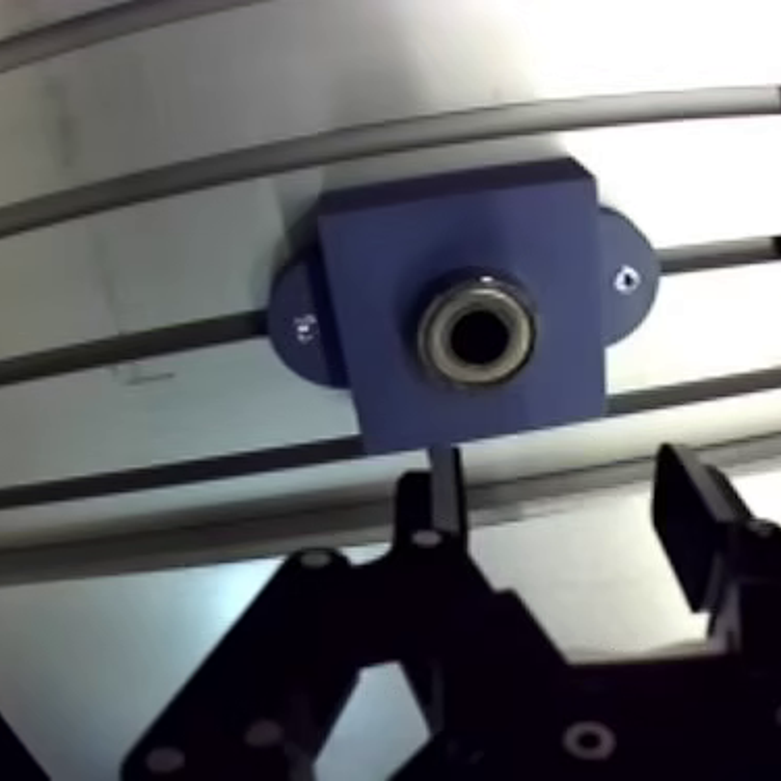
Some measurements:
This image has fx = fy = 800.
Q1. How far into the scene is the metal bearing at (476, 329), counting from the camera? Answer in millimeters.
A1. 217 mm.

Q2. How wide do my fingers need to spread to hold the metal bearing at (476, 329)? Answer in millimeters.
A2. The metal bearing at (476, 329): about 32 mm.

